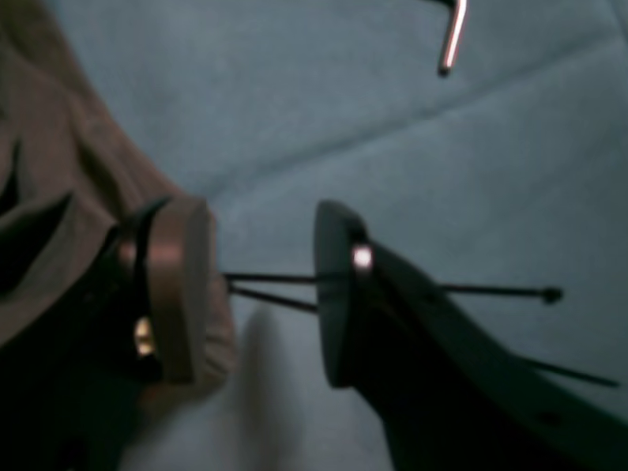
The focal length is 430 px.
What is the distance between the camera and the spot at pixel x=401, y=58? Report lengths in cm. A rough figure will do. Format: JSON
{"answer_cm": 17}
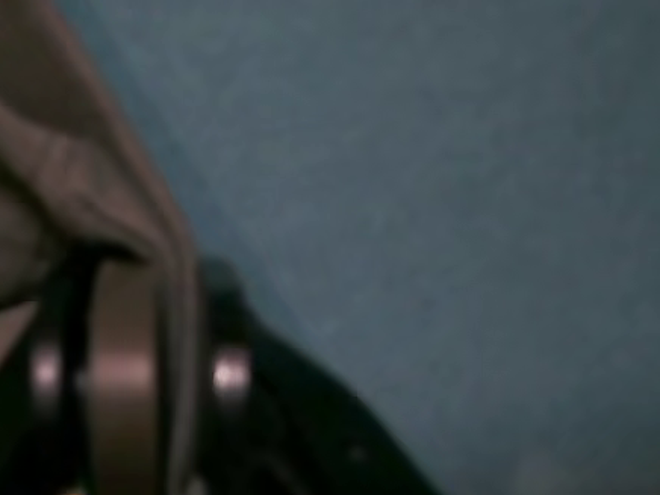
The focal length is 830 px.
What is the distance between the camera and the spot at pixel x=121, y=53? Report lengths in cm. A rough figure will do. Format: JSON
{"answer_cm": 13}
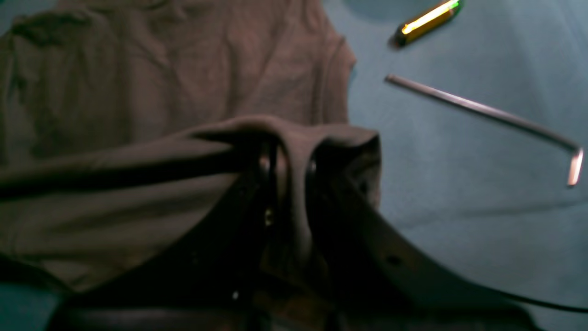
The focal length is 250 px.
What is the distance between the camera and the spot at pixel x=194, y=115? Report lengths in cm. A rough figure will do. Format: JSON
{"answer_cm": 18}
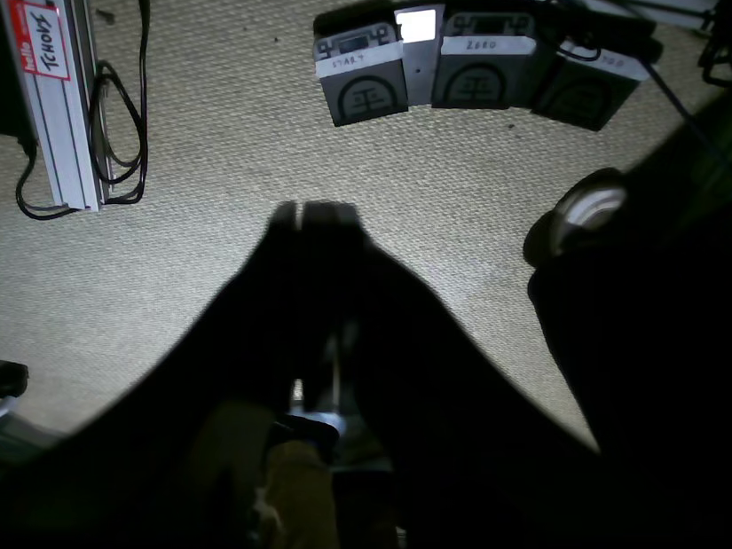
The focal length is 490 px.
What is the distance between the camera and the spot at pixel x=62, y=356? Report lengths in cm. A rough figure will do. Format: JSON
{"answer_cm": 94}
